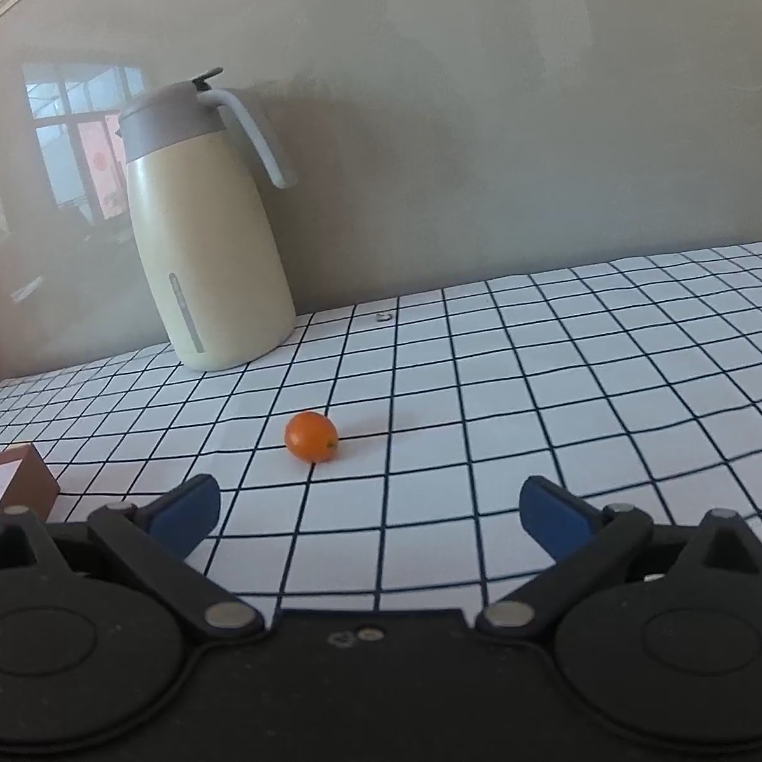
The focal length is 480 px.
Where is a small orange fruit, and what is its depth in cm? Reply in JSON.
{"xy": [310, 436], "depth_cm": 27.8}
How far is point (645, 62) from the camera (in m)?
0.364
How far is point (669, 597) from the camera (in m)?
0.053
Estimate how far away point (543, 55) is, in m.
0.380
